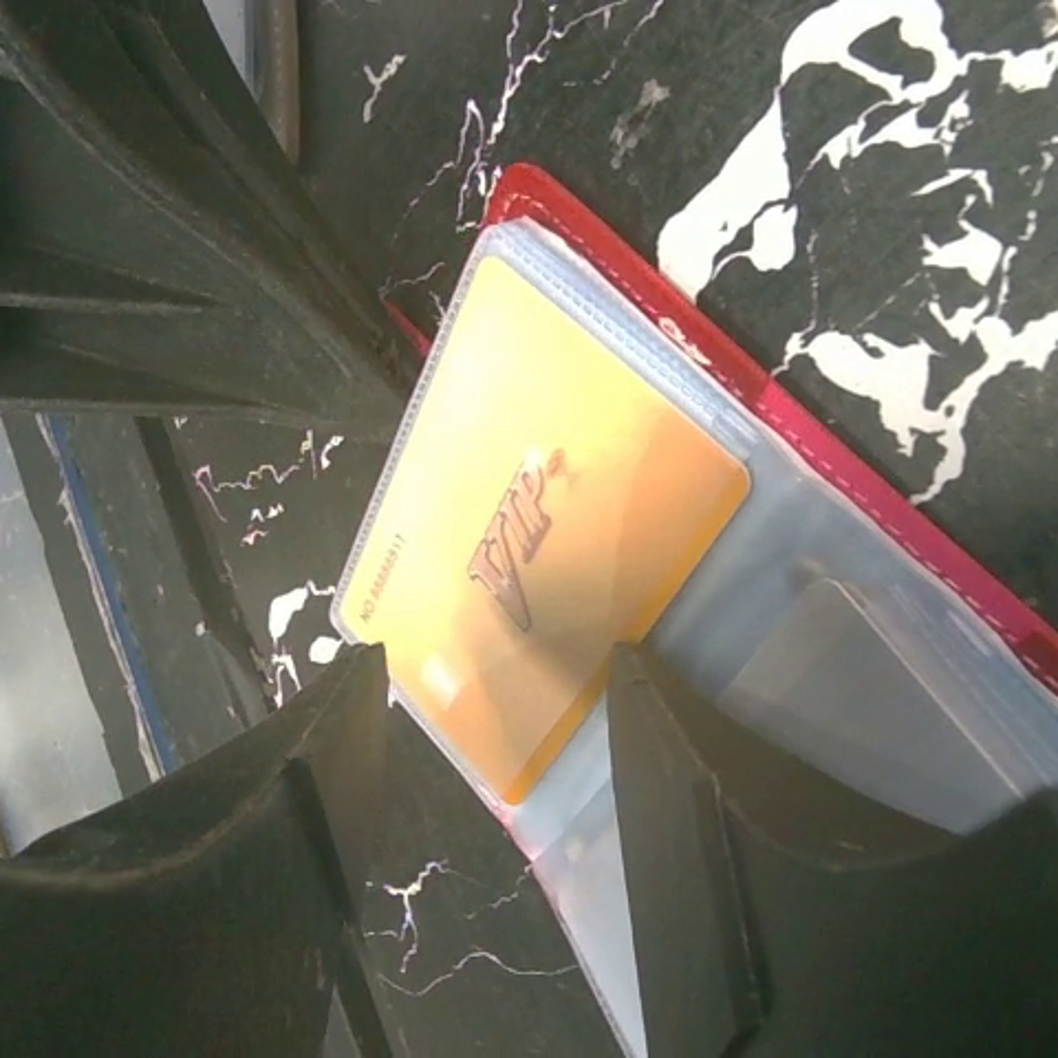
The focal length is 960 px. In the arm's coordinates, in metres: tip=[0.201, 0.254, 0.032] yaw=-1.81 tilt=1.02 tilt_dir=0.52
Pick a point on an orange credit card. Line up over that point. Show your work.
Orange credit card: pixel (554, 541)
Where the gripper would land: (557, 642)
Error right in the picture ≈ 0.000 m
Error up in the picture ≈ 0.016 m
Picture right, in the arm's axes = (cos(yaw), sin(yaw)) = (cos(-1.81), sin(-1.81)) = (-0.237, -0.972)
Picture up, in the arm's axes = (-sin(yaw), cos(yaw)) = (0.972, -0.237)
Move = error right × picture right + error up × picture up = 0.000 × (-0.237, -0.972) + 0.016 × (0.972, -0.237) = (0.016, -0.004) m
Goal = tip + move = (0.201, 0.254) + (0.016, -0.004) = (0.217, 0.250) m
Distance to move = √(0.016² + (-0.004)²) = 0.016 m
Lined up before the move (within 0.02 m)? 0.016 < 0.02, so yes
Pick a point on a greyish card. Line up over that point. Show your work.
Greyish card: pixel (873, 684)
Where the gripper would land: (557, 642)
Error right in the picture ≈ 0.053 m
Error up in the picture ≈ 0.006 m (as if seen from straight overhead; perspective puts the point's pixel below the landing spot)
Picture right, in the arm's axes = (cos(yaw), sin(yaw)) = (cos(-1.81), sin(-1.81)) = (-0.237, -0.972)
Picture up, in the arm's axes = (-sin(yaw), cos(yaw)) = (0.972, -0.237)
Move = error right × picture right + error up × picture up = 0.053 × (-0.237, -0.972) + 0.006 × (0.972, -0.237) = (-0.007, -0.053) m
Goal = tip + move = (0.201, 0.254) + (-0.007, -0.053) = (0.194, 0.201) m
Distance to move = √((-0.007)² + (-0.053)²) = 0.053 m
Lined up before the move (within 0.02 m)? 0.053 ≥ 0.02, so no
